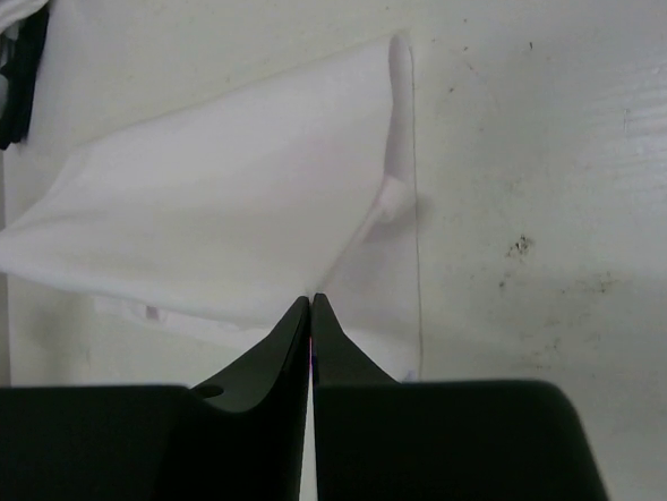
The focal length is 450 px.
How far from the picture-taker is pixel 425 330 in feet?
0.689

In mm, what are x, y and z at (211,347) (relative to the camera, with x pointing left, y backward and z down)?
(88, -318, 69)

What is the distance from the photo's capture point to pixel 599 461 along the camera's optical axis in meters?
0.166

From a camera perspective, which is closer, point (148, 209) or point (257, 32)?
point (257, 32)

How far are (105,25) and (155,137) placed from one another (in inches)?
6.41

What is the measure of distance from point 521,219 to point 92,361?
17.33 inches

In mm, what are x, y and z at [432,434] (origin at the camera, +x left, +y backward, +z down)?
(-7, -32, 13)

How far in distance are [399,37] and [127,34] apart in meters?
0.289

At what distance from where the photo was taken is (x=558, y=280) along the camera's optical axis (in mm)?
173

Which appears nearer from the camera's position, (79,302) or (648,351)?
(648,351)

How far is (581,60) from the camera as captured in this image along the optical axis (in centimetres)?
16.6

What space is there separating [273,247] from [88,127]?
0.998 feet

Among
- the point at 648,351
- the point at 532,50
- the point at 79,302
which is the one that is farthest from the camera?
the point at 79,302

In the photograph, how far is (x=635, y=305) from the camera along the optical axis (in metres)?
0.157

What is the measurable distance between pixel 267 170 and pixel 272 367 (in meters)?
0.197

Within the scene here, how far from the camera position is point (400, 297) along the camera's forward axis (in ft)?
0.715

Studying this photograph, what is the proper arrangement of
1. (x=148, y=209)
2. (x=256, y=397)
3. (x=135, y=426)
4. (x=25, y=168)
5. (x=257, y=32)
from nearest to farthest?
1. (x=135, y=426)
2. (x=256, y=397)
3. (x=257, y=32)
4. (x=148, y=209)
5. (x=25, y=168)

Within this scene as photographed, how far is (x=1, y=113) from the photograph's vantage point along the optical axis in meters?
0.543

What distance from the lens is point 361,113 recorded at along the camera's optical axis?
0.228 metres

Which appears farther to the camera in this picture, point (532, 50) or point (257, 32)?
point (257, 32)

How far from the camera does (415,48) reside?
0.209 metres

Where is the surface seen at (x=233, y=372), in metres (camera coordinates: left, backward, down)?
(0.019, -0.087, 0.024)

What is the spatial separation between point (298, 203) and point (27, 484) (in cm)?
22.8
